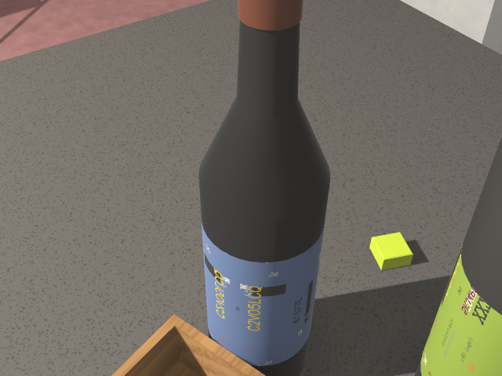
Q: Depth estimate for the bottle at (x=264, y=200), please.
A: 32.4 cm
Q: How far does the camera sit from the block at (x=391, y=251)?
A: 53.8 cm
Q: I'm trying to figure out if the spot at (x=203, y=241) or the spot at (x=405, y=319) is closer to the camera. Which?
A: the spot at (x=203, y=241)
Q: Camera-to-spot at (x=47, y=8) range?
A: 232.1 cm
